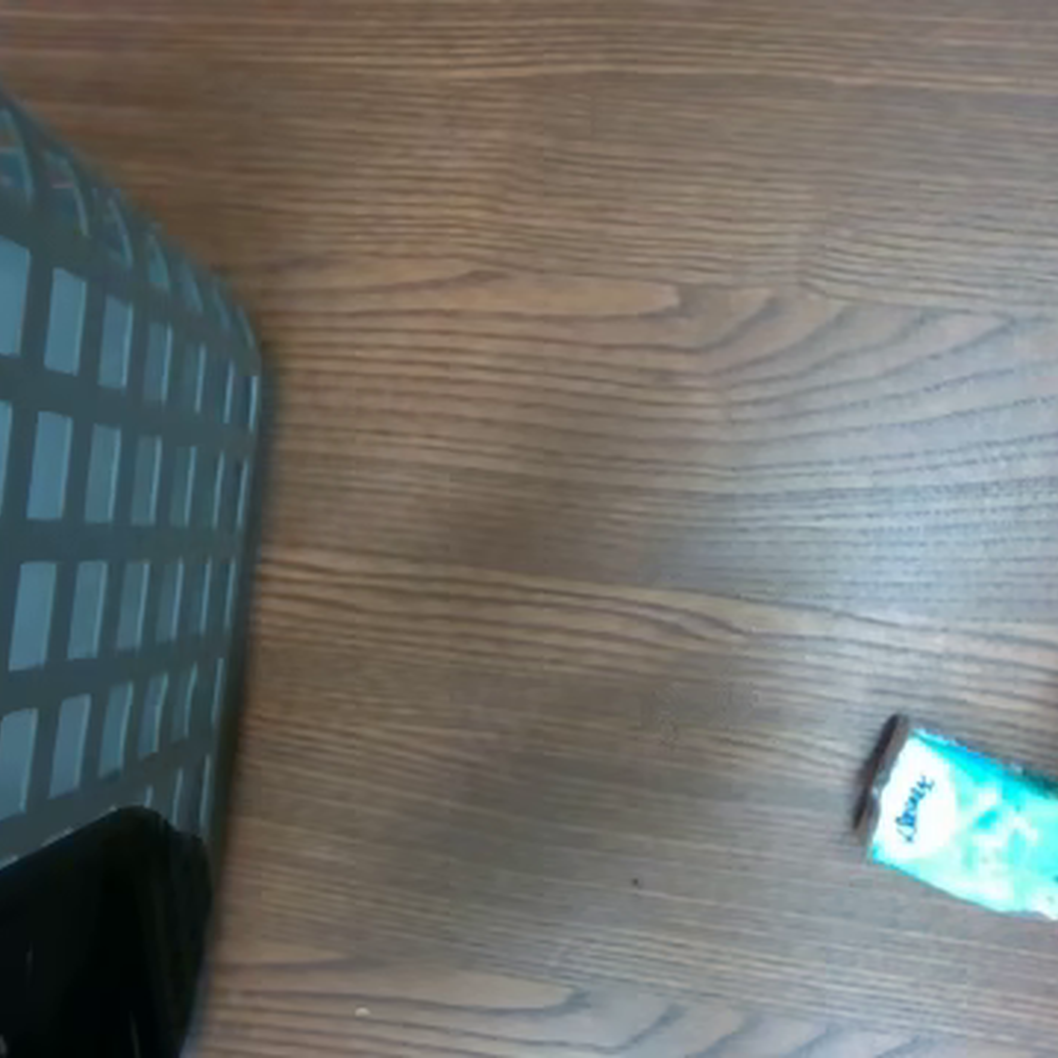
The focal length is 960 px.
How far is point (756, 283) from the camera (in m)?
0.38
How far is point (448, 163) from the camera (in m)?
0.40
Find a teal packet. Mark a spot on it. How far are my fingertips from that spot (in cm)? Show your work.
Where the fingertips would meet: pixel (632, 870), depth: about 9.5 cm
Teal packet: pixel (980, 827), depth: about 34.3 cm
Forward = object depth - fingertip depth = 34.3 - 9.5 = 24.8 cm
Right of the fingertips: about 12.3 cm
Down from the fingertips: about 7.3 cm
Distance = sqrt(forward^2 + right^2 + down^2) = sqrt(24.8^2 + 12.3^2 + 7.3^2) = 28.6 cm
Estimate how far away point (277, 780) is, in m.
0.39
